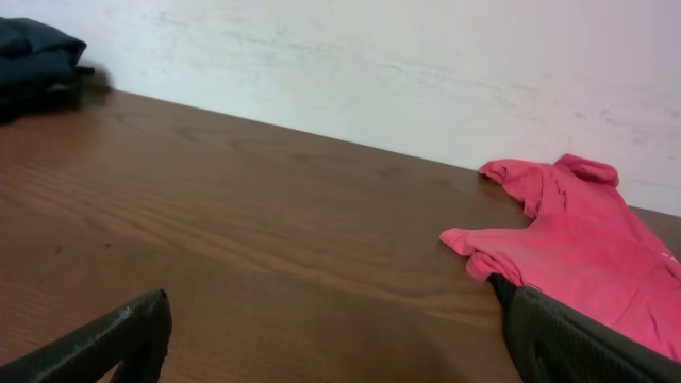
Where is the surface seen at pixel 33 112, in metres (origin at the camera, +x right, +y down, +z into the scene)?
(-0.466, -0.119, 0.525)

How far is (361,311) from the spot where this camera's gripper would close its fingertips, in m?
0.226

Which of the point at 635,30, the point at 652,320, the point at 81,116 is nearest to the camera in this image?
the point at 652,320

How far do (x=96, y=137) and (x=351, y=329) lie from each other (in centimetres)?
45.3

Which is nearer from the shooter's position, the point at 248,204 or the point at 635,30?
the point at 248,204

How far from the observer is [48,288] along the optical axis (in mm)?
274

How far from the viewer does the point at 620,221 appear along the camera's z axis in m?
0.456

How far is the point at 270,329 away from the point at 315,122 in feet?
1.361

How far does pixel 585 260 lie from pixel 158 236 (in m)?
0.454

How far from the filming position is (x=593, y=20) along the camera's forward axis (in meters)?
0.479

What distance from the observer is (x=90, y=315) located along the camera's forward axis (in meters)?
0.261

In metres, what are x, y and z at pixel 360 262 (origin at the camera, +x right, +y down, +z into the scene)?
(0.024, 0.076, 0.362)

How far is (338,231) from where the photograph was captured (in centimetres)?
40.1

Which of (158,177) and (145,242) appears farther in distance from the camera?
(158,177)

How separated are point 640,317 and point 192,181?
19.50 inches

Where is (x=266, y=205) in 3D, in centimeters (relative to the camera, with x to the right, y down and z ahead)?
(-8.6, 1.9, 42.1)

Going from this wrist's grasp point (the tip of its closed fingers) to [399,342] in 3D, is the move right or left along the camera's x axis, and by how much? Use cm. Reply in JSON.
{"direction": "right", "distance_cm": 5.2}

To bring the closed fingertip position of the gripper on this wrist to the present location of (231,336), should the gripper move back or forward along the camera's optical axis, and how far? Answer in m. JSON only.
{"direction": "forward", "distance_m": 0.171}

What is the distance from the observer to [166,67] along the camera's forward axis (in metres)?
0.621

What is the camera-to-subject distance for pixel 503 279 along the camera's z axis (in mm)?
347

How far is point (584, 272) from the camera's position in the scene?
0.350 m

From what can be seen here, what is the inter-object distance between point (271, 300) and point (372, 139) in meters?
0.385

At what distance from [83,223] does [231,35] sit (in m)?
0.380

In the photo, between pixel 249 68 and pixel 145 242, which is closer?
pixel 145 242

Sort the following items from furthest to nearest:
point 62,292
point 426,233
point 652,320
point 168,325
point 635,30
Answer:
point 635,30 > point 426,233 > point 652,320 > point 62,292 > point 168,325

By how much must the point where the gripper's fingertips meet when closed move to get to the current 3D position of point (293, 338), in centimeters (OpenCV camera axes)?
(-3.5, 8.4, 17.9)

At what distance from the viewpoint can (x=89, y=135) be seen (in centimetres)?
49.3
